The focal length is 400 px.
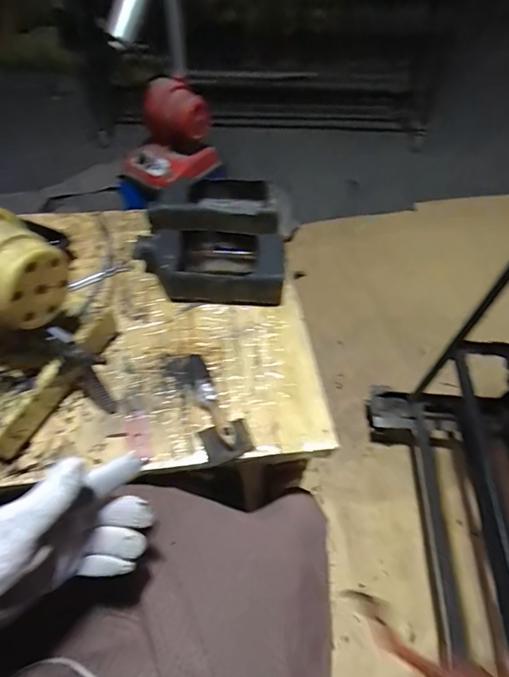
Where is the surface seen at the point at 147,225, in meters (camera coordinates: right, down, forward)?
(-0.191, -0.202, 0.721)

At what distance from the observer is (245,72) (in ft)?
6.262

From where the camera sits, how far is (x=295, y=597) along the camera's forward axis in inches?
16.75

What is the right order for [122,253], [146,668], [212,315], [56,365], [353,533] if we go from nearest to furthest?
[146,668] < [56,365] < [212,315] < [122,253] < [353,533]

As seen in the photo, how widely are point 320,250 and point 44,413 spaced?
44.18 inches

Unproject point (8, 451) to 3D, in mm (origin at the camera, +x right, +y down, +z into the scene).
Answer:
(-278, 128, 451)

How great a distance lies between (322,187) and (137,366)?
5.217ft

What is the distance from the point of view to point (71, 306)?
53.6 centimetres

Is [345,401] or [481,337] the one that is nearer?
[481,337]

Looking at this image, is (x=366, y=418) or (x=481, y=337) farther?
(x=366, y=418)

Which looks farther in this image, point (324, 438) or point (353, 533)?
point (353, 533)

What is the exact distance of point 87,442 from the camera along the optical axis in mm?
478

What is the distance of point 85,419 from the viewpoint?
498mm

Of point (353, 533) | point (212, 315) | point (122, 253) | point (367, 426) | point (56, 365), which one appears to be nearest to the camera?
point (56, 365)

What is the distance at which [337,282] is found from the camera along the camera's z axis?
4.427ft

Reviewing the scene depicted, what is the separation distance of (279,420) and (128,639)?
27.3 cm

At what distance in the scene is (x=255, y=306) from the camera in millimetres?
615

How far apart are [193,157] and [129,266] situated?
0.464 m

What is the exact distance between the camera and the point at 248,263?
0.664 meters

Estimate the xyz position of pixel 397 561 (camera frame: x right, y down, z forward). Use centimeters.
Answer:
(30.6, 47.8, 86.1)

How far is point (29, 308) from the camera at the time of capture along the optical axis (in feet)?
1.353

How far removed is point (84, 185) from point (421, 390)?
1.307 meters

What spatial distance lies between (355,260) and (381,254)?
3.46 inches
